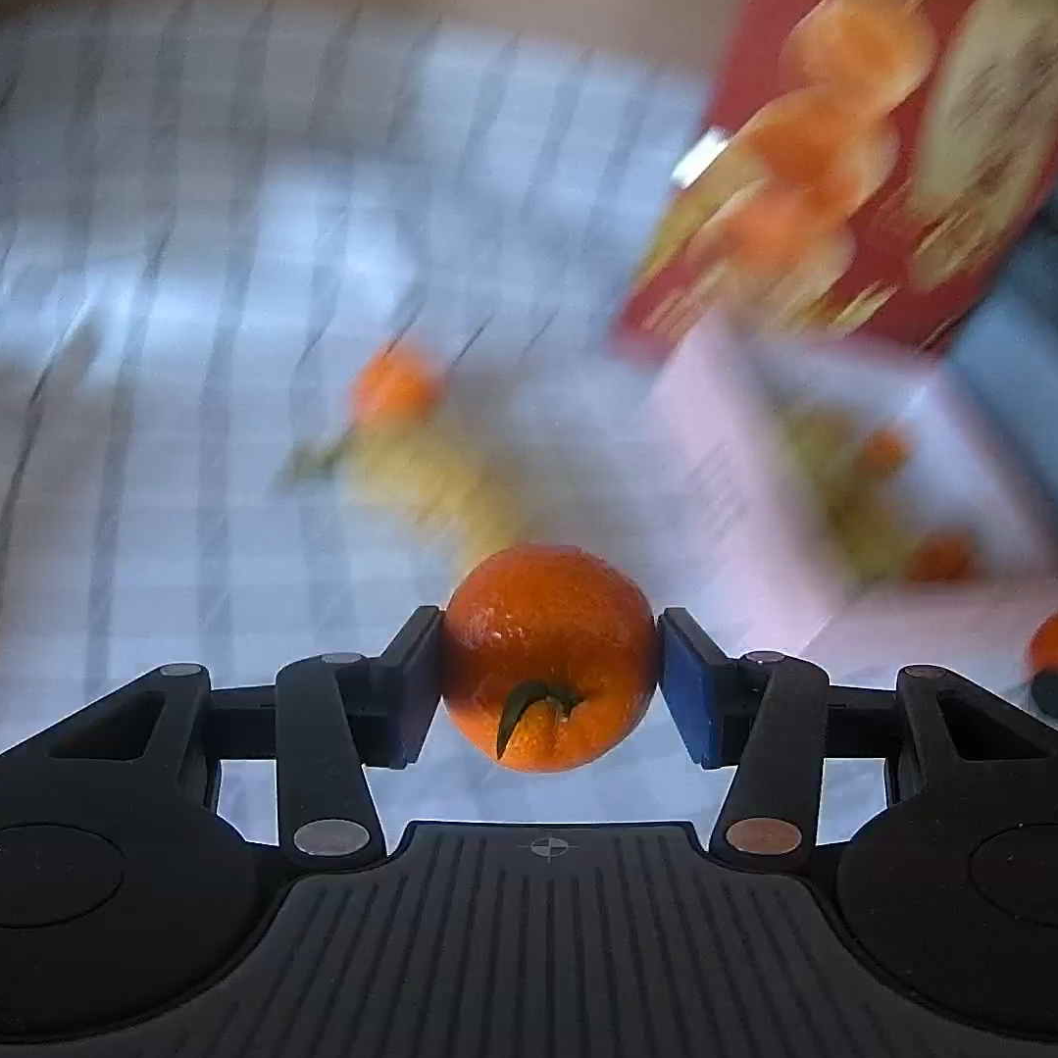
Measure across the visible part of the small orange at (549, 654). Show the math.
Physical size ≈ 4.3 cm
Endpoints: (549, 546), (549, 771)
Apparent size = 771 - 546 = 225 px
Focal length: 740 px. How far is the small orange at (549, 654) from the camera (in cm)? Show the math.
Depth = focal length * physical size / apparent size = 740 * 4.3 / 225 = 14.1 cm
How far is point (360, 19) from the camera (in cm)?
35.2
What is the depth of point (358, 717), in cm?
9.5
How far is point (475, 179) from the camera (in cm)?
42.9
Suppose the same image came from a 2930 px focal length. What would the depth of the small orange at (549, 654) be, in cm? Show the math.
Depth = focal length * physical size / apparent size = 2930 * 4.3 / 225 = 56.0 cm
